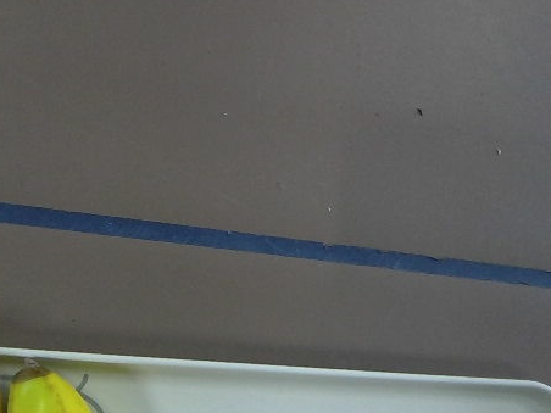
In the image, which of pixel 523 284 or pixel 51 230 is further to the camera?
pixel 523 284

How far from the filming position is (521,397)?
322mm

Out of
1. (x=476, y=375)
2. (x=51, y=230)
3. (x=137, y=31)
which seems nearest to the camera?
(x=51, y=230)

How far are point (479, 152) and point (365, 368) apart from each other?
141mm

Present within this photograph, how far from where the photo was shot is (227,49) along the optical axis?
0.309m

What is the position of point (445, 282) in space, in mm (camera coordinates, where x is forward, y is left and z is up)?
(324, -94, -42)

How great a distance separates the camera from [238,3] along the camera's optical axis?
12.35 inches

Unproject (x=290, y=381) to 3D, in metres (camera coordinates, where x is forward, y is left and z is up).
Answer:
(0.294, -0.008, -0.090)

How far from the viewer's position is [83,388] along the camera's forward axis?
271 mm

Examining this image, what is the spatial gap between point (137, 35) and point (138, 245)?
11.2 centimetres

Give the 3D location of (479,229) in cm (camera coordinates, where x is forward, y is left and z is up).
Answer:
(33.3, -11.6, -1.3)

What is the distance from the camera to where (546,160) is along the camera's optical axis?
0.348 meters

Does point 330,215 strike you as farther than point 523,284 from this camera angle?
No

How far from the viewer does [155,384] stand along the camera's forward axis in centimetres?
27.9

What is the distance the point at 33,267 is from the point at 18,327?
0.096 feet

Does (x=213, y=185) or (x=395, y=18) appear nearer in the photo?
(x=213, y=185)

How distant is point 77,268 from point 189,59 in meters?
0.125

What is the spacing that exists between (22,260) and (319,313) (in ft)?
0.506

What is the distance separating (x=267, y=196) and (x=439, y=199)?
3.93 inches

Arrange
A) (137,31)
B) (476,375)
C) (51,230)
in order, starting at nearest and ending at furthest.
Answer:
(51,230) < (137,31) < (476,375)

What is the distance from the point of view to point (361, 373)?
0.298 m

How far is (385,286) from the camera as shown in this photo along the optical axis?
31.5 cm

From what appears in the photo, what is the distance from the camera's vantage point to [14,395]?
0.237 meters
